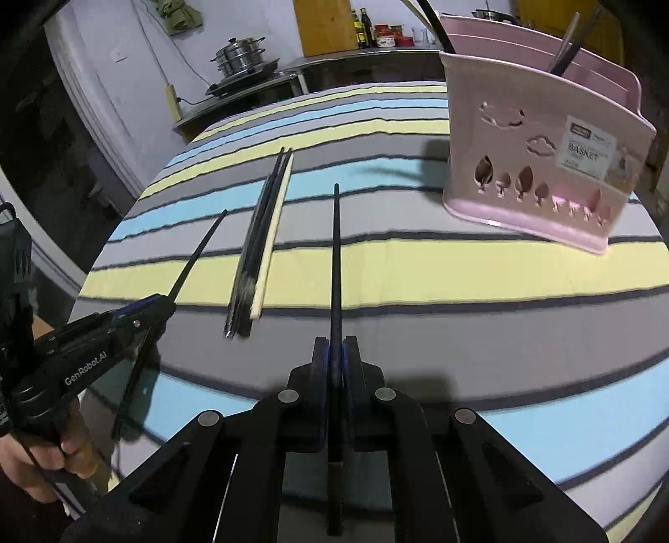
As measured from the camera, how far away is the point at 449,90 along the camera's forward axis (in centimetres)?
10.1

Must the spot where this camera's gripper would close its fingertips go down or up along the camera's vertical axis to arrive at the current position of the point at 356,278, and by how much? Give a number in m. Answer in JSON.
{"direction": "up", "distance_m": 0.037}

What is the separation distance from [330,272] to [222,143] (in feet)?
1.232

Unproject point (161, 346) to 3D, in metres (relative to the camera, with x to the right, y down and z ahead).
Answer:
(-0.129, 0.050, 0.158)

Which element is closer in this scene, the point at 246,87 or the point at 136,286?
the point at 136,286

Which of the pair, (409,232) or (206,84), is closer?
(409,232)

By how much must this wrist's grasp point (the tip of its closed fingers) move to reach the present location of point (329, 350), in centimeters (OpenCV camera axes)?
(-0.2, -0.5, -1.9)

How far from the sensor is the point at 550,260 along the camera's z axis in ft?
0.395

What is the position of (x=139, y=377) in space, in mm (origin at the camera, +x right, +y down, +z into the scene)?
(-148, 76, 146)

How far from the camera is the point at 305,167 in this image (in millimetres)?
241

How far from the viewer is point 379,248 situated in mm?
158

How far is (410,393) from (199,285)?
0.166m

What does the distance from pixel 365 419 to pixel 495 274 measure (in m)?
0.111

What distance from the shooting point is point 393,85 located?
1.270 ft

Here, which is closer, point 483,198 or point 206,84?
point 483,198

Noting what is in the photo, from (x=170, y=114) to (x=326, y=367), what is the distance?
5.010 feet

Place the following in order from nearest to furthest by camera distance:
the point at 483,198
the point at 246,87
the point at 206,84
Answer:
1. the point at 483,198
2. the point at 246,87
3. the point at 206,84

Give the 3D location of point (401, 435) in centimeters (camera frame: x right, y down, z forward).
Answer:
(1.9, 4.3, 6.0)

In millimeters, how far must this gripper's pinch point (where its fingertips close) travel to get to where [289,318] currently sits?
34

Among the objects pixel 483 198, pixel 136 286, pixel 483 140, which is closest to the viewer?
pixel 483 140

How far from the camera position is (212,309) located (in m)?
0.166

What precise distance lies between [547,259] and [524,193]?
4.5 centimetres

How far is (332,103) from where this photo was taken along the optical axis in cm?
36.3

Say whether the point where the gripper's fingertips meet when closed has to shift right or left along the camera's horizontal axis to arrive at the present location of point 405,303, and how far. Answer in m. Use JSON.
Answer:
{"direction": "right", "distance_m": 0.038}

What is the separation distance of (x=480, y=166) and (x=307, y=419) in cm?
15.7

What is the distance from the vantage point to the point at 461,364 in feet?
0.349

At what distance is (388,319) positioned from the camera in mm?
130
